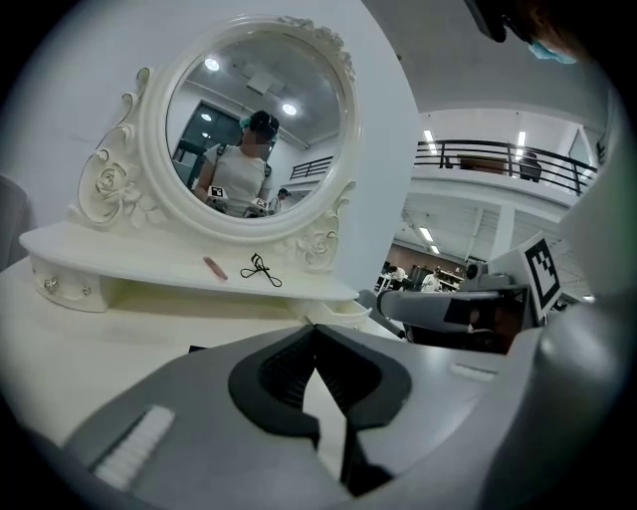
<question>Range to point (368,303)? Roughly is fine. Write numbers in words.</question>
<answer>seven hundred sixty-two millimetres</answer>
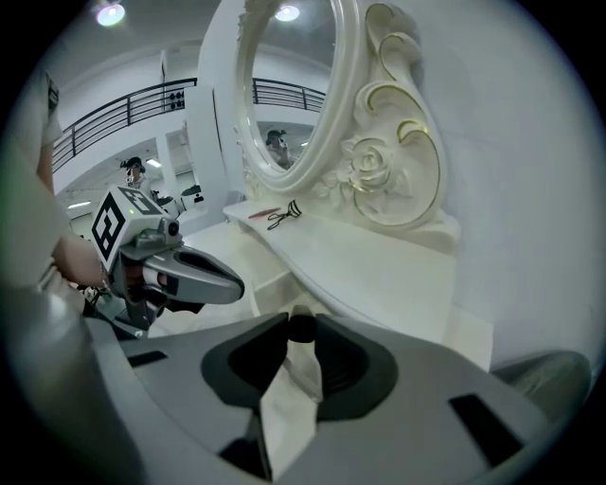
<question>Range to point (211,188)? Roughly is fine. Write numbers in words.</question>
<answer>one thousand sixty-three millimetres</answer>
